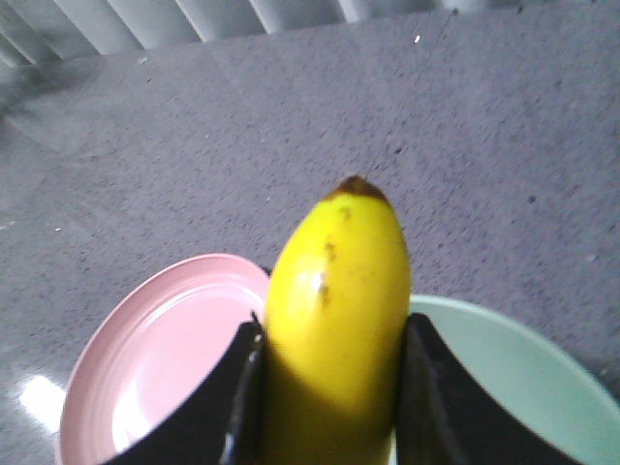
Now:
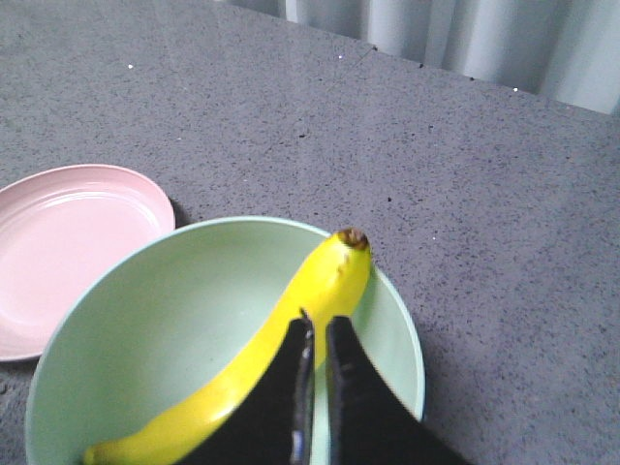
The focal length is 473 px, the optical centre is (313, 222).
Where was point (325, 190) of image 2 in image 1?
[444, 210]
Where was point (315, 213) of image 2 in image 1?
[440, 245]
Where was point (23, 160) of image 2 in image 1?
[132, 268]
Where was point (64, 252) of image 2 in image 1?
[185, 363]
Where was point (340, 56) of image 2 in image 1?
[417, 38]
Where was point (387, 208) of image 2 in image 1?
[532, 213]
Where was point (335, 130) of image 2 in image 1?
[435, 129]
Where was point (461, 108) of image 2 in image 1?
[594, 44]
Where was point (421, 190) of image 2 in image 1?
[573, 173]
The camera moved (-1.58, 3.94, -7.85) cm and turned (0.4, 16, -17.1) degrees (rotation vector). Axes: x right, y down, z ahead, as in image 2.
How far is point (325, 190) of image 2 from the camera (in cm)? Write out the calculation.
In image 1: (444, 210)
Lens distortion: small
Corrected for the turn = (444, 210) rotated by (-0.4, -16, 17.1) degrees = (308, 232)
Shift in y = 232 - 190 = 42 px
Pixels from centre = 232 - 222 = 10 px
Depth = (focal length * move down - pixels from centre * move ahead) / shift = (473 * 3.94 - 10 * (-7.85)) / 42 = (1863.62 - (-78.5)) / 42 = 1942.12 / 42 = 46.2 cm
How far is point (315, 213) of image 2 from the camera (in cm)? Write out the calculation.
In image 1: (440, 245)
Lens distortion: small
Corrected for the turn = (440, 245) rotated by (-0.4, -16, 17.1) degrees = (295, 263)
Shift in y = 263 - 213 = 50 px
Pixels from centre = 263 - 222 = 41 px
Depth = (focal length * move down - pixels from centre * move ahead) / shift = (473 * 3.94 - 41 * (-7.85)) / 50 = (1863.62 - (-321.85)) / 50 = 2185.47 / 50 = 43.7 cm
